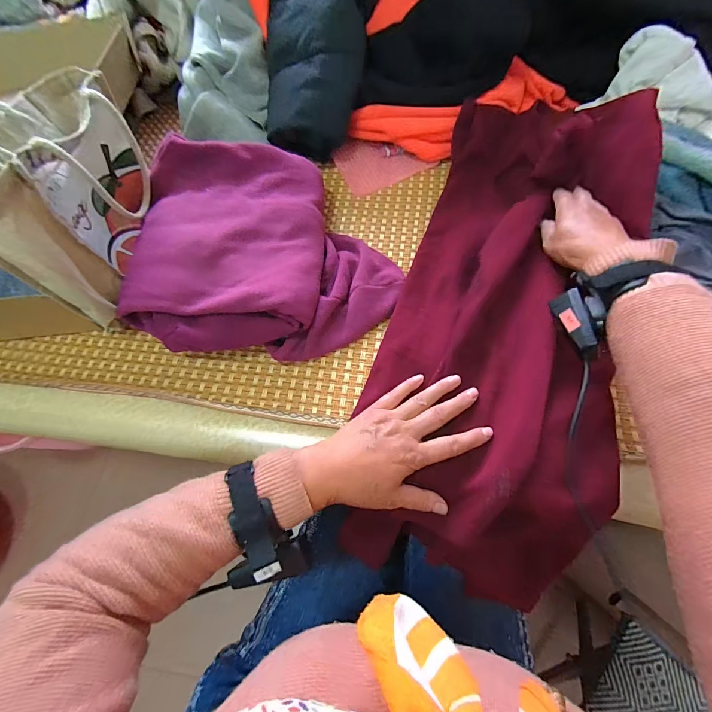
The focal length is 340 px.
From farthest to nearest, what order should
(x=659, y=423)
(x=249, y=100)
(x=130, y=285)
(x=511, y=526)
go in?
(x=249, y=100), (x=130, y=285), (x=511, y=526), (x=659, y=423)

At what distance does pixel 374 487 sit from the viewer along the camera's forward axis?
331 millimetres

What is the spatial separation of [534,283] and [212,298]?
1.250 ft

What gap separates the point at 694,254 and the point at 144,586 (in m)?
0.686

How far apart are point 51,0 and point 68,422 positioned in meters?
1.083

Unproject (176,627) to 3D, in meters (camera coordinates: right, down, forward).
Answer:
(-0.290, 0.439, 0.555)

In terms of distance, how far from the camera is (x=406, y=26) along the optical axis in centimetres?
50.9

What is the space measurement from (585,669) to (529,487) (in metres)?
0.669

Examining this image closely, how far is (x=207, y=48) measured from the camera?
22.66 inches

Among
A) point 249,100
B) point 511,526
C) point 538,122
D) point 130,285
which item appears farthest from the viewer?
point 249,100

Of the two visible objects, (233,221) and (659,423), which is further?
(233,221)

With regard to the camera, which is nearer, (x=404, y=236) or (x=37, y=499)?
(x=404, y=236)

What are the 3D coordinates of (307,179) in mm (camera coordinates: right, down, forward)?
(-67, -240, 468)

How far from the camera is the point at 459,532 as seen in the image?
33.8 cm

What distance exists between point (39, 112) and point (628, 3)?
0.828 meters

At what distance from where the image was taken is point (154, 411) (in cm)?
40.8

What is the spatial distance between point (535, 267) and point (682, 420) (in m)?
0.249

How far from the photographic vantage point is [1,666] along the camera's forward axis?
19.6 cm

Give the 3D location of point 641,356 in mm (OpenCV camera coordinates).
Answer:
(220, 1, 264)

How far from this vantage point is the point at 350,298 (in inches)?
17.04

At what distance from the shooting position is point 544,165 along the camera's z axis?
1.524 feet

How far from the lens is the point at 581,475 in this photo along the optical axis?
0.331 meters

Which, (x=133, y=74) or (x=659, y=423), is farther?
(x=133, y=74)
